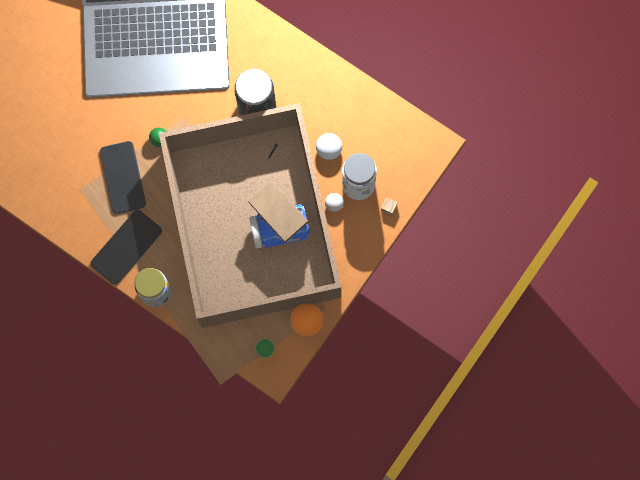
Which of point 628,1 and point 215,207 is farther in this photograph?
point 628,1

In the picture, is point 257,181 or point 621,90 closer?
point 257,181

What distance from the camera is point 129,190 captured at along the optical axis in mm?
3149

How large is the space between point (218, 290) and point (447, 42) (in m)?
1.330

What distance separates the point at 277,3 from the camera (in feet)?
13.588

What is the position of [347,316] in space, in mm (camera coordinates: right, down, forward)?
(74, 205, 3947)

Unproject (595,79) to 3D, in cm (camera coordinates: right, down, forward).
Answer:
(76.4, -44.5, 408.3)

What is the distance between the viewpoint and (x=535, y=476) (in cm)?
385.0

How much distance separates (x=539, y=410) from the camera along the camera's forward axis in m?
3.887

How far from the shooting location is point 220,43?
10.549ft

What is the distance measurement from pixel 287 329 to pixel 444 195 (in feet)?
3.474

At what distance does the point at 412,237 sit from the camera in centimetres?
399.2

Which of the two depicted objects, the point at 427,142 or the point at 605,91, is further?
the point at 605,91

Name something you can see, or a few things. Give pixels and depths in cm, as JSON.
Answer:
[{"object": "jar", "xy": [152, 287], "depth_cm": 300.2}]

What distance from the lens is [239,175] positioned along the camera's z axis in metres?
3.159

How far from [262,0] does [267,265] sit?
126.0cm

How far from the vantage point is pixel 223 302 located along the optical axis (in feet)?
10.170

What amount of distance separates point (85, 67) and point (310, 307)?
73.0cm
